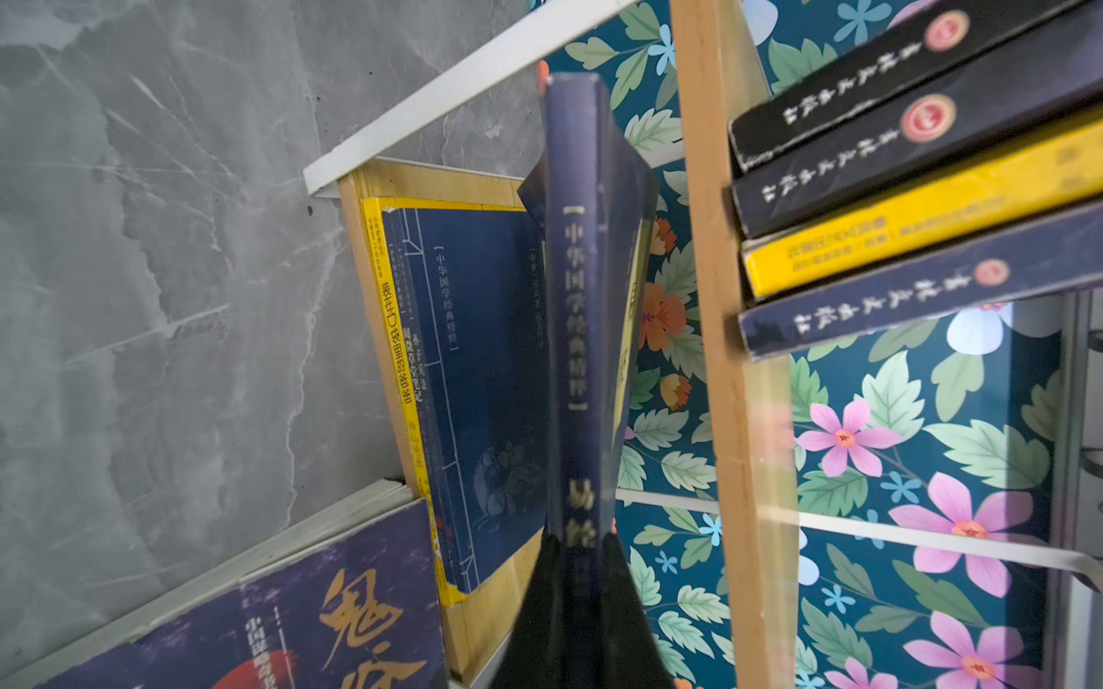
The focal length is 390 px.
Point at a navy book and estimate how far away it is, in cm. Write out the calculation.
Location: (1032, 80)
Edges: (910, 91), (946, 163)
Size in pixels = √((946 − 910)² + (163 − 91)²) = 80 px
Physical size ≈ 1.6 cm
Depth = focal length × physical size ÷ size in pixels = 390 × 1.6 ÷ 80 = 7.8 cm
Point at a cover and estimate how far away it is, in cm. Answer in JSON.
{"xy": [331, 620], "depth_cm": 17.9}
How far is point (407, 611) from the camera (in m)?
0.205
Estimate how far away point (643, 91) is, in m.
0.379
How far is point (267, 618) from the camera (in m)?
0.161
